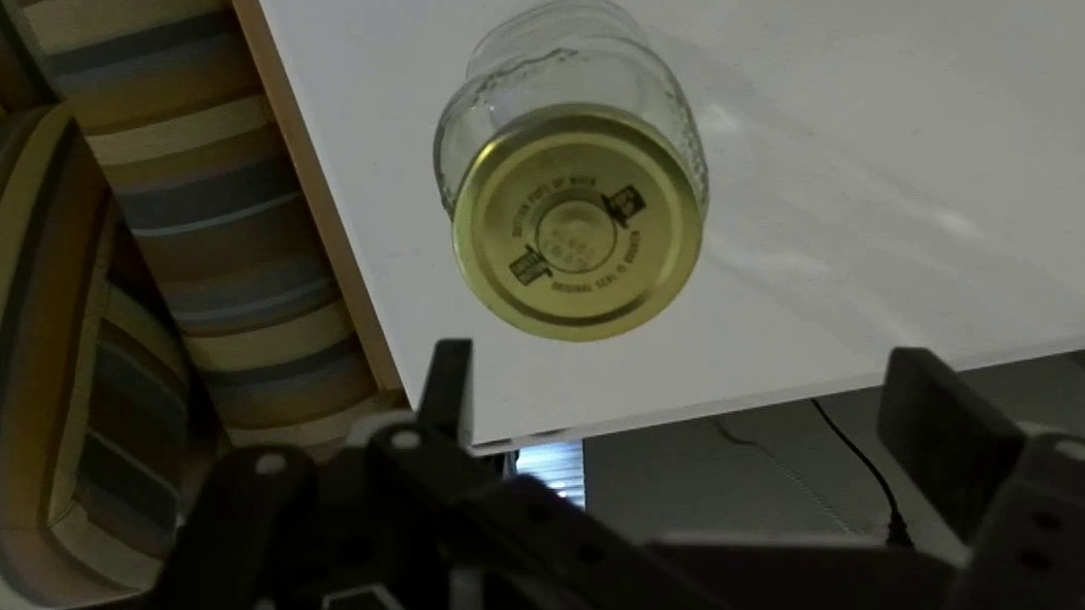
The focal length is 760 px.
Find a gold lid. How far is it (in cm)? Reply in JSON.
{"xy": [578, 210], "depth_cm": 19.8}
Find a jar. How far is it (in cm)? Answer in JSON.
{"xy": [569, 155], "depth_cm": 19.3}
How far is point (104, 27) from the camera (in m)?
0.387
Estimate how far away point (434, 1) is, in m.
0.333
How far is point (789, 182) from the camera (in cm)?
37.2
